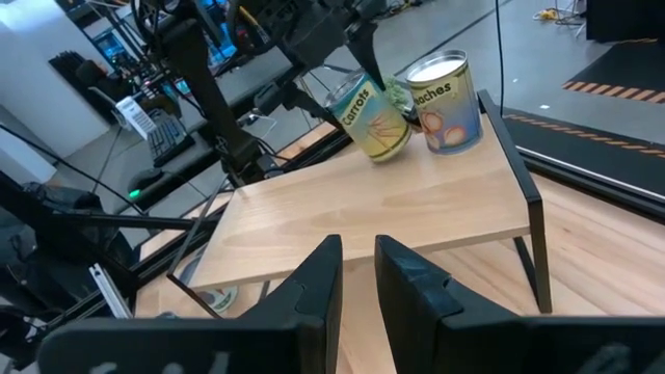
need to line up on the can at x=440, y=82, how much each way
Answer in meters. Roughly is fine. right: 0.10 and up: 0.04
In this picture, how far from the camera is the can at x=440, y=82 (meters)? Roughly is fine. 0.34
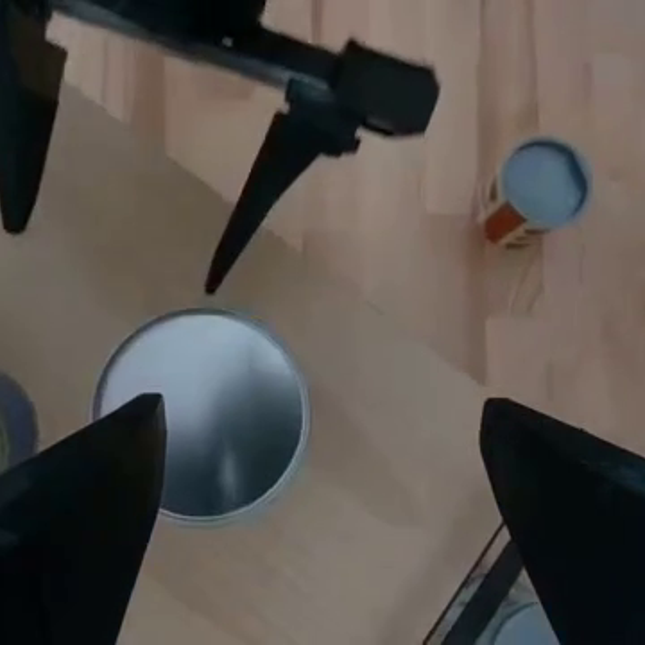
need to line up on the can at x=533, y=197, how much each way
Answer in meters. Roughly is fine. right: 0.16 and up: 0.00
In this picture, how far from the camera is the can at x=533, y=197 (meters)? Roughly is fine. 0.40
